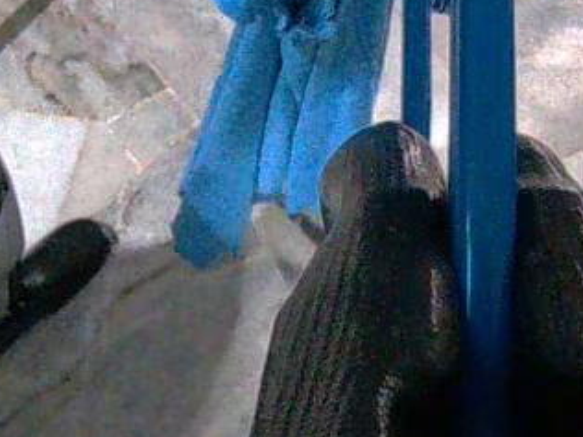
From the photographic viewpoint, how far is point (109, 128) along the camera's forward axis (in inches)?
33.41

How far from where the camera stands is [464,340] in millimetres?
63

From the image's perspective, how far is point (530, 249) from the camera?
0.213ft

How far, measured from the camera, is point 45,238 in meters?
0.790

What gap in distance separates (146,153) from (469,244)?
80.2 cm

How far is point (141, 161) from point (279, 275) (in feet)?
0.645

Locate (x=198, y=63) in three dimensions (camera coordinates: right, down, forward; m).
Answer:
(-0.106, -0.179, 0.871)

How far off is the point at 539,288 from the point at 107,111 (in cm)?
83.1

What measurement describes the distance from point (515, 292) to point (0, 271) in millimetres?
573

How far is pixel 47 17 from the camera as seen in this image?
872 mm

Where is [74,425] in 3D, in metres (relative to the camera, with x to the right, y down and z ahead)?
(-0.206, 0.198, 0.776)

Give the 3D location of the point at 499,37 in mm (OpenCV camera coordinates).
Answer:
(20, -17, 69)

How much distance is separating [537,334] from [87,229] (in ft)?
2.539

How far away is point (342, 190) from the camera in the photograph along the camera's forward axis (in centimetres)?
7.8

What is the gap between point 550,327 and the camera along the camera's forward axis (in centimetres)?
5.9

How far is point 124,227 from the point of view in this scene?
82.6 cm

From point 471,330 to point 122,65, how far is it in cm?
84.7

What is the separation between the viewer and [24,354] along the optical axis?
2.599 ft
